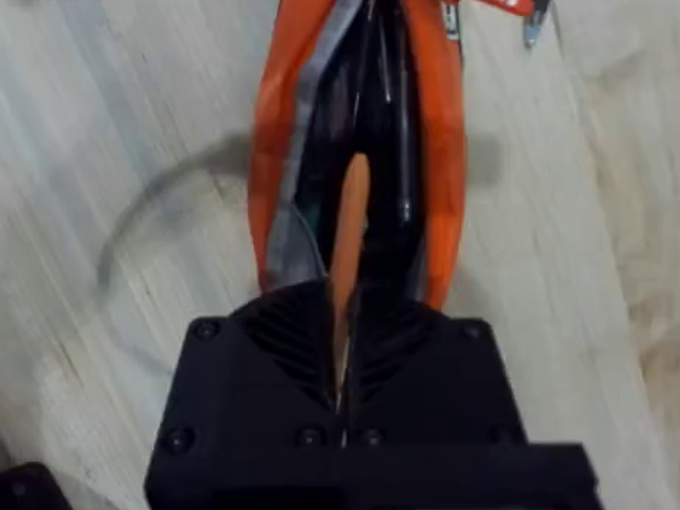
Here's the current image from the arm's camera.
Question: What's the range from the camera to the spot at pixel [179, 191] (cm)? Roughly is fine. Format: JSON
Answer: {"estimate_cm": 30}

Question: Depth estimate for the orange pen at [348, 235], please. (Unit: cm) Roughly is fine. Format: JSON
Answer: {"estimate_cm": 20}

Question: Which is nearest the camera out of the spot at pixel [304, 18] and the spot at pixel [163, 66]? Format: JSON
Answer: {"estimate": "spot at pixel [304, 18]"}

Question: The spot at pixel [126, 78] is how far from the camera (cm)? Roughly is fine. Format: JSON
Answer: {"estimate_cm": 29}

